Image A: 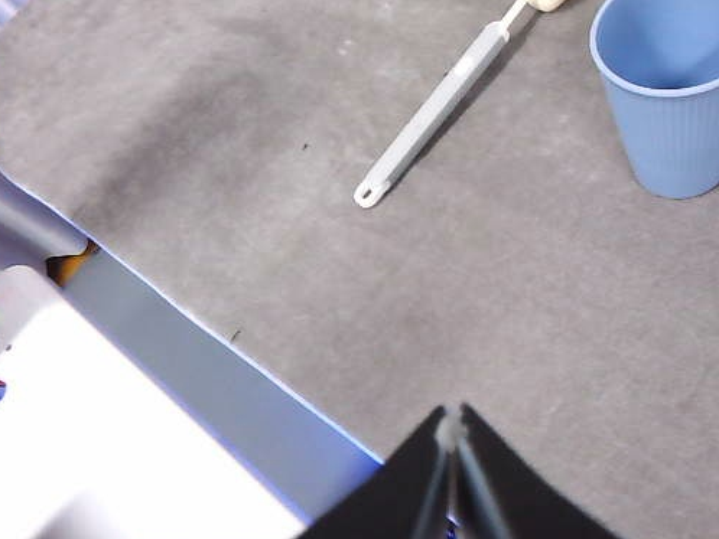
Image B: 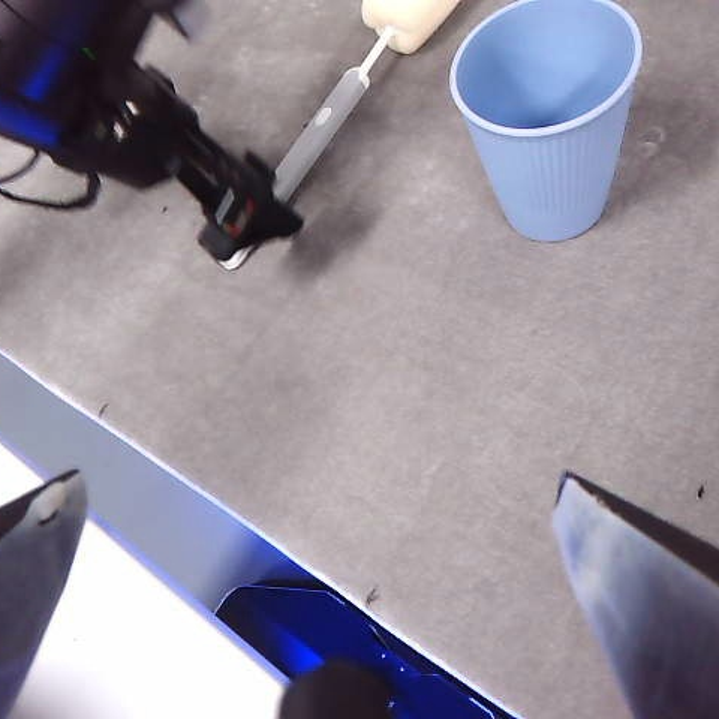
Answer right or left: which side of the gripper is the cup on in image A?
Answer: Right.
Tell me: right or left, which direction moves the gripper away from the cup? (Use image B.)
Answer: Left.
